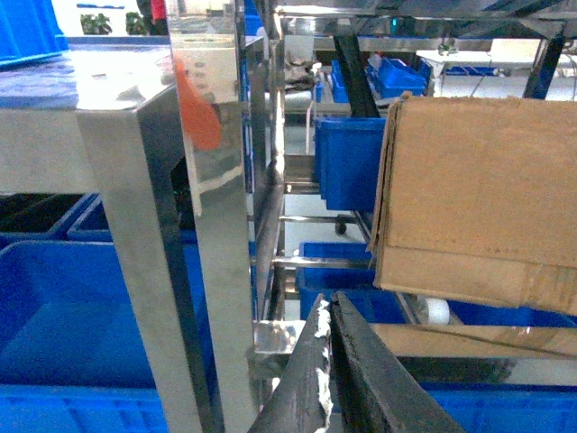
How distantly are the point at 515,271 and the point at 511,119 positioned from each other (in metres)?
0.15

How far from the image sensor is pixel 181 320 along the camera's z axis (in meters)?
0.32

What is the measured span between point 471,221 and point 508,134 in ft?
0.27

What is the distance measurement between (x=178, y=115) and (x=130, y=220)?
0.295 ft

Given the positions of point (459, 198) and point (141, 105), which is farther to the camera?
point (459, 198)

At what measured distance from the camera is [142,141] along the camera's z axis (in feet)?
0.76

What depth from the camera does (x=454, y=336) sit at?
0.35 metres

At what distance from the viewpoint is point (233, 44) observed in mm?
208

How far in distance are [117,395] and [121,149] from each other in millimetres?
348

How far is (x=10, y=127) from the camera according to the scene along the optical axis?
0.23m

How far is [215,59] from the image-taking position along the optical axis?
0.21 m

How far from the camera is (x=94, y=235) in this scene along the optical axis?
77.1cm

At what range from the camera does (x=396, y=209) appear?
1.192 feet

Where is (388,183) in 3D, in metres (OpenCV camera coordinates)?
(0.086, -0.040, 0.362)

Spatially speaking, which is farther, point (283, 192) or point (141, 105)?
point (283, 192)

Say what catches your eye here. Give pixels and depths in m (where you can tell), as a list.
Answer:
- box (487,199): 0.341 m
- steel post (212,180)
- white roller (435,311): 0.374 m

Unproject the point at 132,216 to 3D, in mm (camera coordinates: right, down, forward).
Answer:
(-120, -6, 257)

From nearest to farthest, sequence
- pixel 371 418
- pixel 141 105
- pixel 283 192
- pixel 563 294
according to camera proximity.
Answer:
pixel 371 418 < pixel 141 105 < pixel 563 294 < pixel 283 192
